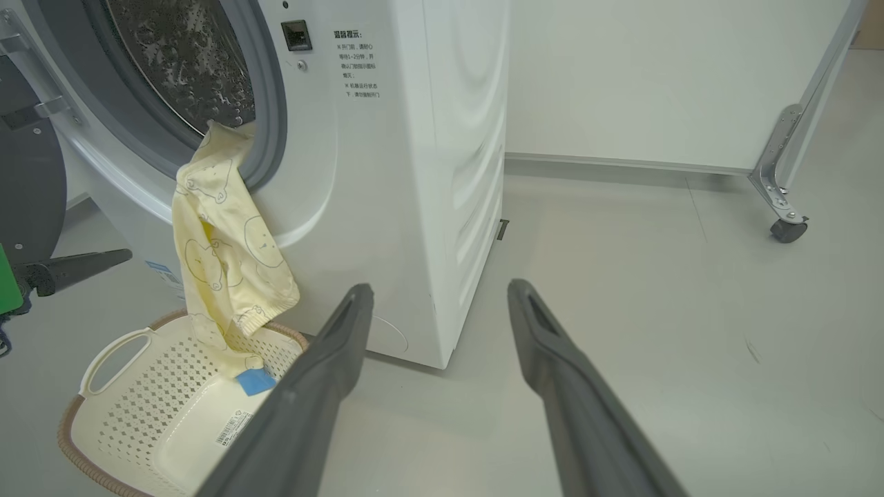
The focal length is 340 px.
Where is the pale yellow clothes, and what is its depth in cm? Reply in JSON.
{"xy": [221, 255], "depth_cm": 46.2}
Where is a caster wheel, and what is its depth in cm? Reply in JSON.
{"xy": [786, 228], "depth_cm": 68.5}
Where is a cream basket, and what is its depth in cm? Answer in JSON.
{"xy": [138, 400], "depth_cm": 47.5}
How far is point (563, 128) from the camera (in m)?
0.828
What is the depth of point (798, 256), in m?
0.668
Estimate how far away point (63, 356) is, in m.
0.632
